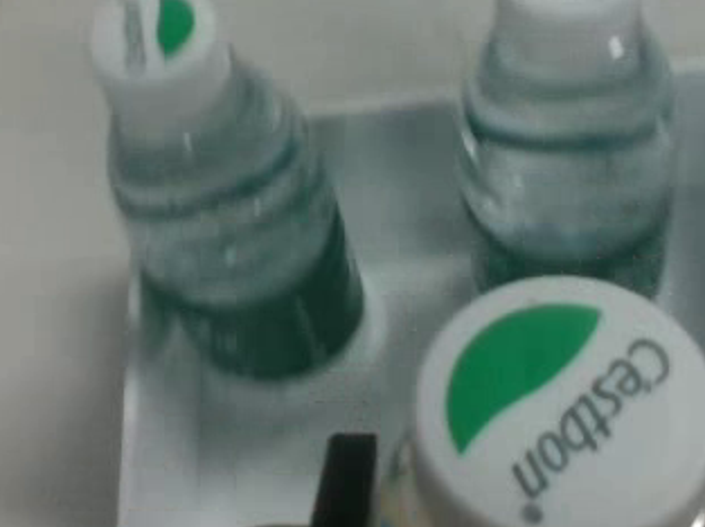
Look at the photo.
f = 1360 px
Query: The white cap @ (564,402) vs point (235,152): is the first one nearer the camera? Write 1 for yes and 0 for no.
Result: 1
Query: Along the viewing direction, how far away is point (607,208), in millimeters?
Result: Approx. 361 mm.
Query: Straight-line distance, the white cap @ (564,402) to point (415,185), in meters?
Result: Approx. 0.33 m.
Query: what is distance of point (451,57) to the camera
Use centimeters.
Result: Approx. 53 cm.
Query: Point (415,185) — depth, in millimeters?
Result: Approx. 473 mm.
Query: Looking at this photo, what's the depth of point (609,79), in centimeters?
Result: Approx. 33 cm.
